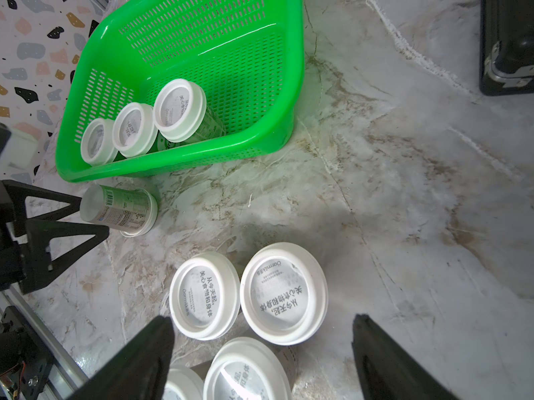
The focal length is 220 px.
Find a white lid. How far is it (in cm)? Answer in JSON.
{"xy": [283, 284], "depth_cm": 18.1}
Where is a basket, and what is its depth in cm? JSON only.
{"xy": [228, 45], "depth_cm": 36.8}
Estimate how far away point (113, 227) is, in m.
0.315
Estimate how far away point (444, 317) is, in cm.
18.8
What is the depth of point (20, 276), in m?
0.223
